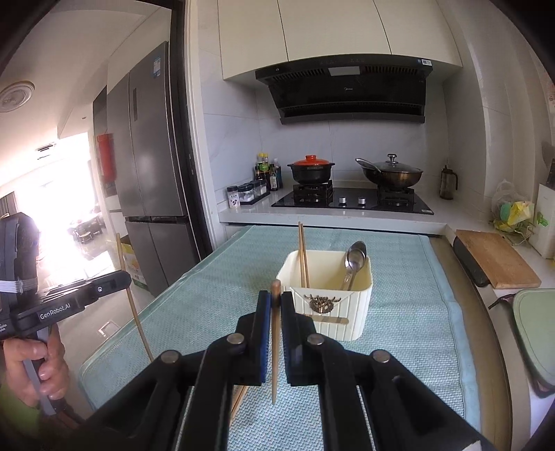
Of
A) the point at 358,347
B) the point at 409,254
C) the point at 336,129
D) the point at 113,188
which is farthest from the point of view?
the point at 113,188

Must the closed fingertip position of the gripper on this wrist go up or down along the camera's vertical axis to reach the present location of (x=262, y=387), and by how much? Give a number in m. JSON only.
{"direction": "down", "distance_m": 0.199}

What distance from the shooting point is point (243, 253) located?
2.408 ft

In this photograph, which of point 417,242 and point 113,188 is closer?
point 417,242

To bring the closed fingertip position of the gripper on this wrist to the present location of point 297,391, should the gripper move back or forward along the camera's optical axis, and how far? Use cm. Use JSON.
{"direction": "forward", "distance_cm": 14.4}

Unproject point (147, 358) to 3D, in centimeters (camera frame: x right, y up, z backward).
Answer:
(-26.2, -24.5, -33.3)

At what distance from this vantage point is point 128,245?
5.150 feet

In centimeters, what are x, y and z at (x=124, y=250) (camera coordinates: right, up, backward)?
(-146.5, -10.2, -170.0)

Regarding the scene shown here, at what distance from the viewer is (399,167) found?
0.811 meters

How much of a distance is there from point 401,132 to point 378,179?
0.477 metres

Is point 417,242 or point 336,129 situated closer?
point 417,242

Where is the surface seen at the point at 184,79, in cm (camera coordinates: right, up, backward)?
(-41.4, 73.5, -70.4)

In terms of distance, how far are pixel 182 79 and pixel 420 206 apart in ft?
4.067

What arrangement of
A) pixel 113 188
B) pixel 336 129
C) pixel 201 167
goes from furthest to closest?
pixel 113 188 > pixel 336 129 > pixel 201 167

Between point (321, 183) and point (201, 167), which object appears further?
point (321, 183)

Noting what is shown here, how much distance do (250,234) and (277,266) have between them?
0.291 m

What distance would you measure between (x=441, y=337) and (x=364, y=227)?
1.756ft

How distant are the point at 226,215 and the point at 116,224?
6.669 feet

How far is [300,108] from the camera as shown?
106.8 cm

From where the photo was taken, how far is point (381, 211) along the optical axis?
801mm

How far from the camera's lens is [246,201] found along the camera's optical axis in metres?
1.092

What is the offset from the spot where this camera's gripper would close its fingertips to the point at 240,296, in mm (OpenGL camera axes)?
(-85, -104, -389)

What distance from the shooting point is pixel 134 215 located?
131.0cm

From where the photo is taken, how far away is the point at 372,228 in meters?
0.757

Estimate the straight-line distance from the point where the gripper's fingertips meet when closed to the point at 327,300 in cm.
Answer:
21.3

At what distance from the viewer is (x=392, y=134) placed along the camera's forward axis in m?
1.020

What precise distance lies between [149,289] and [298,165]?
66.01 inches
